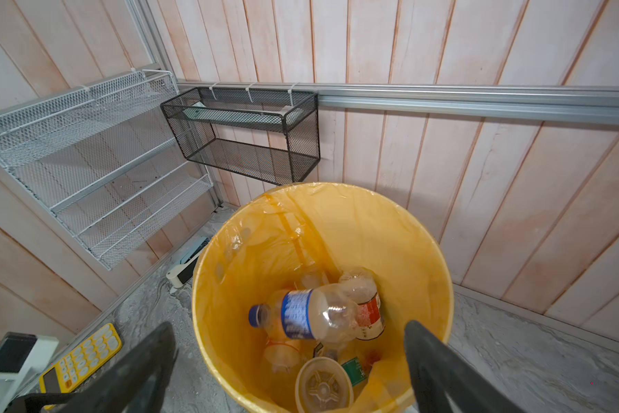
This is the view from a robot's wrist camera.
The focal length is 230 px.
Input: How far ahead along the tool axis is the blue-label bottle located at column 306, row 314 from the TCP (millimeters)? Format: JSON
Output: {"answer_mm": 137}
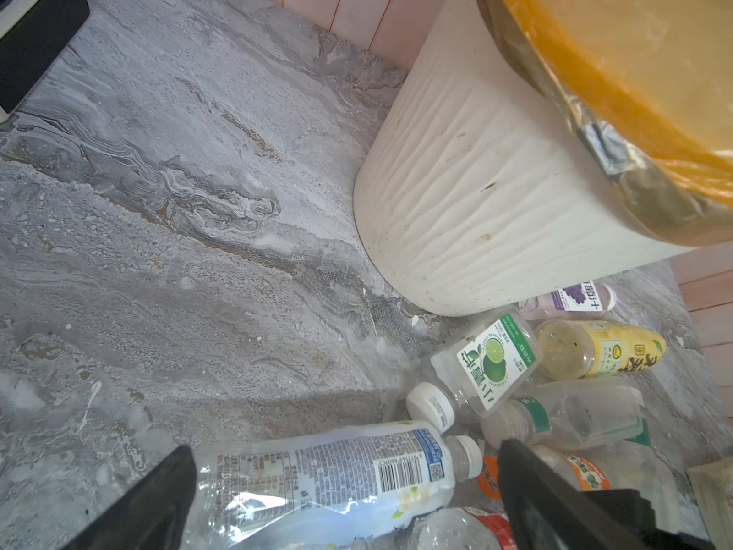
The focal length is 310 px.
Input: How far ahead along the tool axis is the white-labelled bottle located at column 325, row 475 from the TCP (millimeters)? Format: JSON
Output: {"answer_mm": 56}
